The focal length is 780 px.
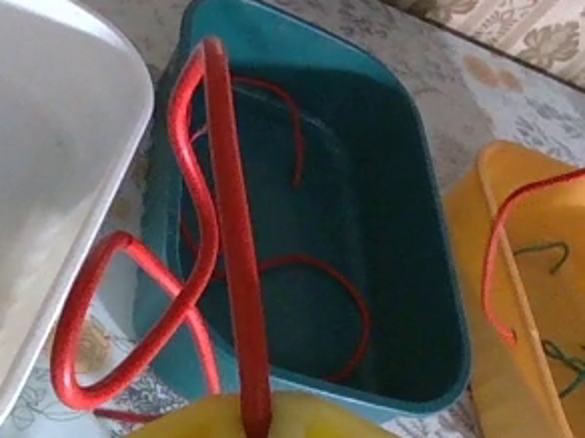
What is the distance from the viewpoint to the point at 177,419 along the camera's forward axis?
0.085 meters

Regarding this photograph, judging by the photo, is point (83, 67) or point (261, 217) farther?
point (261, 217)

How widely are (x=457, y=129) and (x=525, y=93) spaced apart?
0.150 meters

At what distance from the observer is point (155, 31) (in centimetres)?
49.5

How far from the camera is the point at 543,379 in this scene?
411 mm

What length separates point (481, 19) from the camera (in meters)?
0.747

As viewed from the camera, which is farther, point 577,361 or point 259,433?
point 577,361

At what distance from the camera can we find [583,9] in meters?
0.752

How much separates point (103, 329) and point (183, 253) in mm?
63

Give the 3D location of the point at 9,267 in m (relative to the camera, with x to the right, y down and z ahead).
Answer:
(-0.126, 0.021, 0.344)

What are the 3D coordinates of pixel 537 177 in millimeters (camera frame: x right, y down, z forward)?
(173, -31, 561)

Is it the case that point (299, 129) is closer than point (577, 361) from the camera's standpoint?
Yes

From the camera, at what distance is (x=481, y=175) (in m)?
0.489

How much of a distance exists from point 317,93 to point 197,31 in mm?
110

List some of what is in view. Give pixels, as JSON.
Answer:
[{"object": "red cable", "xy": [227, 211]}]

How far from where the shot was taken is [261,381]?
8.9 cm

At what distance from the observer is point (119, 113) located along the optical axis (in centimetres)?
37.0

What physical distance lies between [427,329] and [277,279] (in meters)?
0.084
